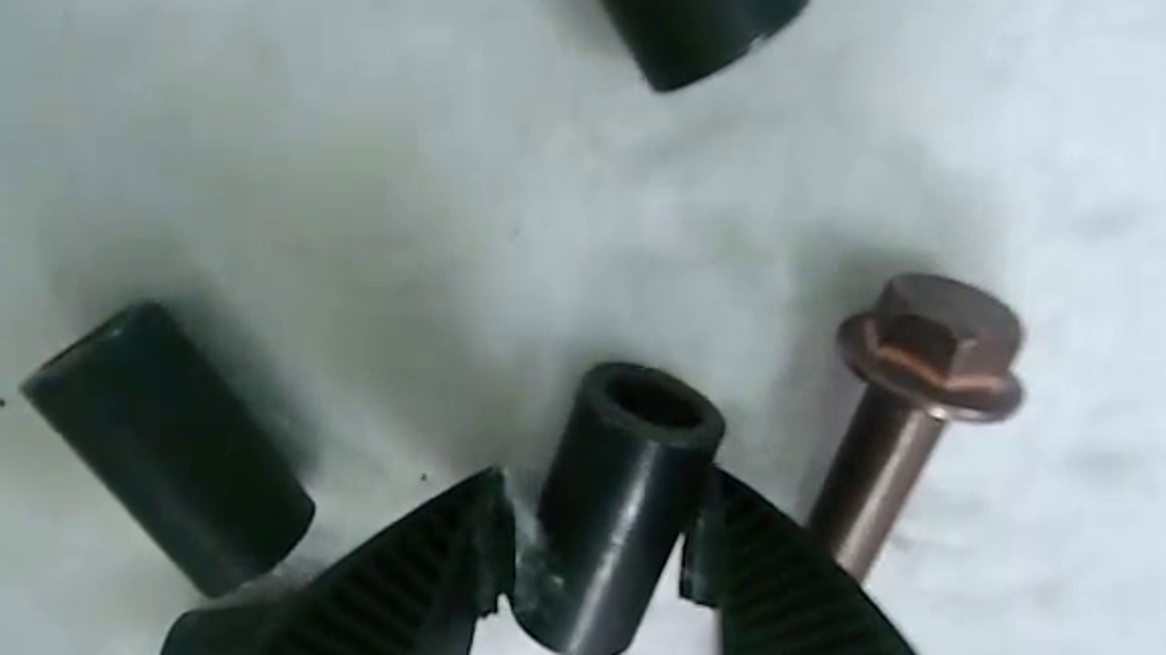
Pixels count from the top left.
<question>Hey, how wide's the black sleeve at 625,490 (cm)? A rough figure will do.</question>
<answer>About 2 centimetres, judging by the image.</answer>
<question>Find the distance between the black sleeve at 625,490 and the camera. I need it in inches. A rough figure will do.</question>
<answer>The camera is 5 inches from the black sleeve at 625,490.</answer>
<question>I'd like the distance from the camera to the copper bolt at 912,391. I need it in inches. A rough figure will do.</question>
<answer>Roughly 4 inches.</answer>
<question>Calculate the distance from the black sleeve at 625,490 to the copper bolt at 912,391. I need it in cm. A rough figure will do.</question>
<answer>4 centimetres</answer>
